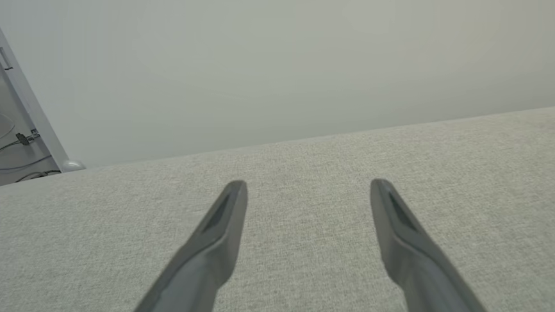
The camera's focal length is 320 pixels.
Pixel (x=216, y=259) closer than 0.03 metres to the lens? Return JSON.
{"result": false}
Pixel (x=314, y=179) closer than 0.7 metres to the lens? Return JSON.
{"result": true}
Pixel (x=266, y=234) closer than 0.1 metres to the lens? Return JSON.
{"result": false}
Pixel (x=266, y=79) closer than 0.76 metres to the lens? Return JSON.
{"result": true}
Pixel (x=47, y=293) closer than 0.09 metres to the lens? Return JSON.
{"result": false}
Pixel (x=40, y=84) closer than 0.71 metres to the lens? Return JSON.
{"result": true}
